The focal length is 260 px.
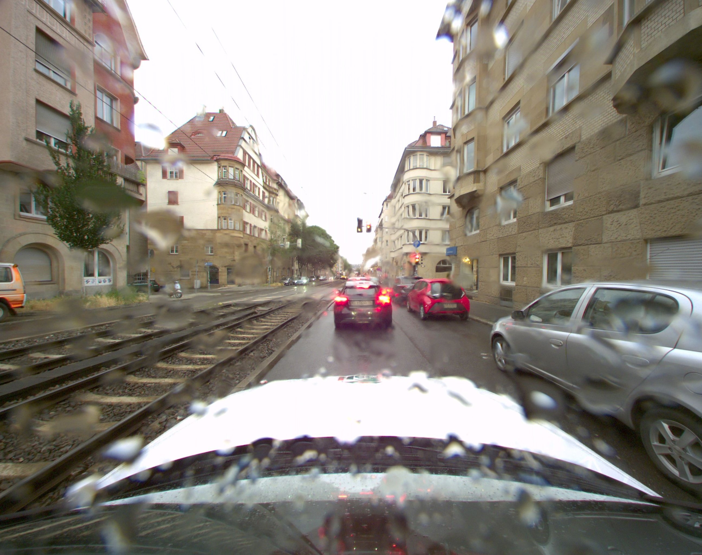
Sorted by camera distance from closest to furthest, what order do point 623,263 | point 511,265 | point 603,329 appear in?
point 603,329, point 623,263, point 511,265

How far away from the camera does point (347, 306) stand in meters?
7.68

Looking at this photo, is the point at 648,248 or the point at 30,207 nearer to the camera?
the point at 648,248

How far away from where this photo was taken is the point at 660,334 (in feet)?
6.75

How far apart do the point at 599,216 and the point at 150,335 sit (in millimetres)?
12531

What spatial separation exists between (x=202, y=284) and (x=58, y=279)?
2050 cm

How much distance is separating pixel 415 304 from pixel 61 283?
19.2 metres

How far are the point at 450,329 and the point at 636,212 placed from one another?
549cm

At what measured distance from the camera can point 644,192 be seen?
6159 mm

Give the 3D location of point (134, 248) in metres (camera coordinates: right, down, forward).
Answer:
(-30.47, -3.77, 36.19)

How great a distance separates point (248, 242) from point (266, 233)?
838cm

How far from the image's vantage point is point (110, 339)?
6.88 m

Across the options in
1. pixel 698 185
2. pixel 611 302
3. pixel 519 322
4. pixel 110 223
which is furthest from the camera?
pixel 110 223

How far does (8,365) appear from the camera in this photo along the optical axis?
485cm

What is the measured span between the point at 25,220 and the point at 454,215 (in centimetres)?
2377

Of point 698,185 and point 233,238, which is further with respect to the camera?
point 233,238

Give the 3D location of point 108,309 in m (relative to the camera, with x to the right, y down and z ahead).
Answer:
(-11.42, 1.54, 12.14)

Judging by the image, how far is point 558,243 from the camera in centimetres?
889

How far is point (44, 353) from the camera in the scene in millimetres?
5576

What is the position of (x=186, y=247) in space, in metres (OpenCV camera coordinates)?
(-22.25, -3.68, 34.56)

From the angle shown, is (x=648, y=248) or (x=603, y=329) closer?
(x=603, y=329)

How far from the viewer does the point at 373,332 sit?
7581mm

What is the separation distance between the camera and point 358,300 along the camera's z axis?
7.65 m
